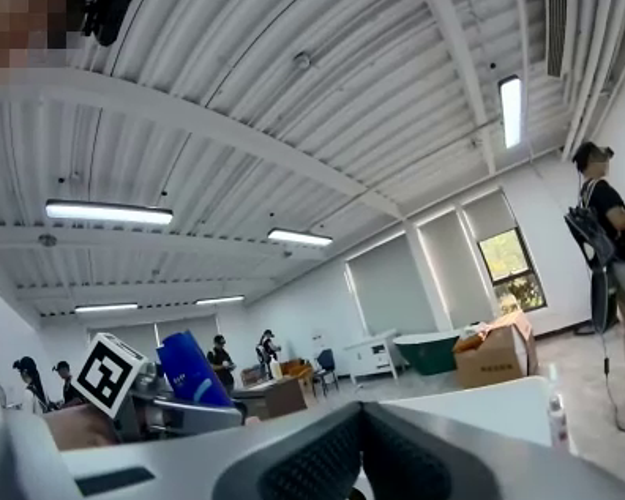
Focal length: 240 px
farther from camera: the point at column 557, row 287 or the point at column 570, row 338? point at column 557, row 287
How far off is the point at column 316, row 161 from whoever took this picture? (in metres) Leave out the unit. 2.61
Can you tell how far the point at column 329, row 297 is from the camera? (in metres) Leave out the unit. 5.24
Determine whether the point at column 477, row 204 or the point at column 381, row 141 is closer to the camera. point at column 381, row 141
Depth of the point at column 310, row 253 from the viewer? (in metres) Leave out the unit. 4.95
